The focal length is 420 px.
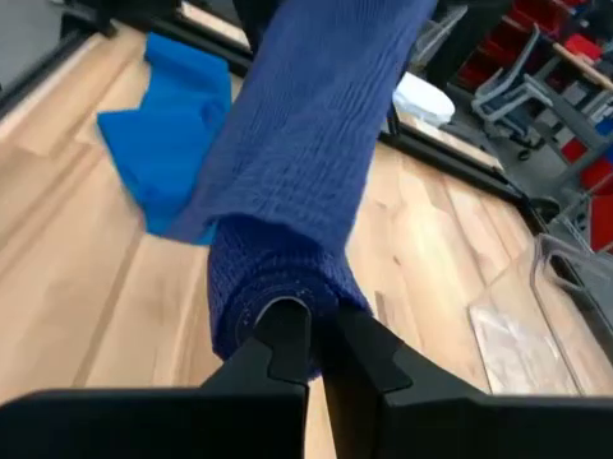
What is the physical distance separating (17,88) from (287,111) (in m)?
0.356

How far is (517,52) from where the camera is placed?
12.458 ft

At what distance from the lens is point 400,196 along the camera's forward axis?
1.879 ft

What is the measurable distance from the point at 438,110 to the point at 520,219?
1328 mm

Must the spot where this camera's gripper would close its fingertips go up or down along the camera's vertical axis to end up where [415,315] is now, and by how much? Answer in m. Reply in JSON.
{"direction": "down", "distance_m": 0.066}

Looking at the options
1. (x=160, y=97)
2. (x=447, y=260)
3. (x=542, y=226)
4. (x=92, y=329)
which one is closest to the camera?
(x=92, y=329)

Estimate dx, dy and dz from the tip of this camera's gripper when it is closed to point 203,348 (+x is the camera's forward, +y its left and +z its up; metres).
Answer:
(0.168, 0.073, -0.063)

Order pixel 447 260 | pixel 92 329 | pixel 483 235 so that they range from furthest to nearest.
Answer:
pixel 483 235, pixel 447 260, pixel 92 329

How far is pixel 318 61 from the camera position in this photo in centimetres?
13.5

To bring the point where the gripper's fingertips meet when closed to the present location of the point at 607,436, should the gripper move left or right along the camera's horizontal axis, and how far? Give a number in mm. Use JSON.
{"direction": "right", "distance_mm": 24}

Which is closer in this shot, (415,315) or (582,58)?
(415,315)

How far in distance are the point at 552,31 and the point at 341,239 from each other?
14.645 feet

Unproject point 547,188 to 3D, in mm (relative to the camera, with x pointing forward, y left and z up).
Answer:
(3362, -1872, 325)

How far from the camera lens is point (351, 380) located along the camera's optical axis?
72mm

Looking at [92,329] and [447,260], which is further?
[447,260]

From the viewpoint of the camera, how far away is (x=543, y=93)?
10.785ft

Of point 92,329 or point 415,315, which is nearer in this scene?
point 92,329

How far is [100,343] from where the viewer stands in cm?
24.4

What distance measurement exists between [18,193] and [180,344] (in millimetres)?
165

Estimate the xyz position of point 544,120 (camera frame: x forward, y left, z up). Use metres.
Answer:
(3.699, -2.039, 0.941)

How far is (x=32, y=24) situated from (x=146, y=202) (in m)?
2.129

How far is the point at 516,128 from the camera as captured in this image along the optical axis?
3.485 metres

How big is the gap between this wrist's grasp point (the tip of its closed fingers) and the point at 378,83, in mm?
69

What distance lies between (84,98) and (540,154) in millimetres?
4430

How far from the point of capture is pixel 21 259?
0.833ft

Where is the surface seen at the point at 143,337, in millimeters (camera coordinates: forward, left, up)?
(261, 107, -70)

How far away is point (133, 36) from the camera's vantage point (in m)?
0.519
